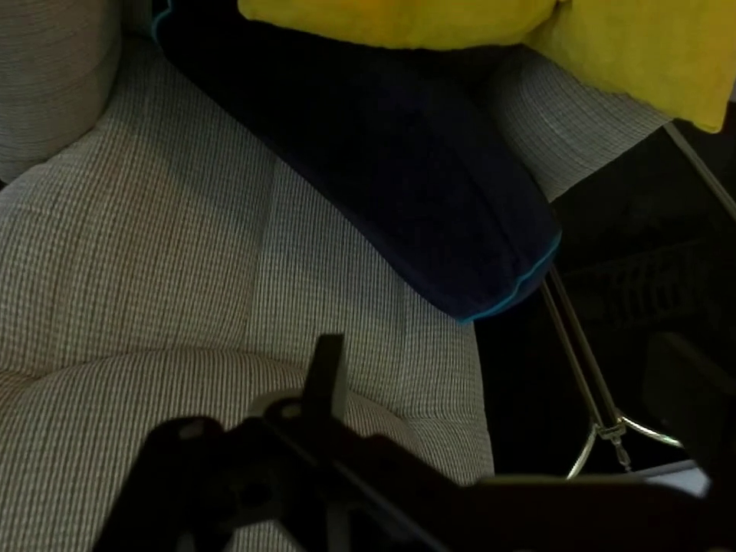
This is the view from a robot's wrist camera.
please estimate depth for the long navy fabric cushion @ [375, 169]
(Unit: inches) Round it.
21 inches.
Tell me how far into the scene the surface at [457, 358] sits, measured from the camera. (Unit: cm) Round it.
64 centimetres.
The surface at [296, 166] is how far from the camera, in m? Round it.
0.56 metres.
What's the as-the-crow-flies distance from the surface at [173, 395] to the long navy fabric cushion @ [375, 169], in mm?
272 millimetres.
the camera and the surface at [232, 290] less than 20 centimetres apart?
No.
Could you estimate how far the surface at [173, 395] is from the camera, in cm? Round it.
48 centimetres.
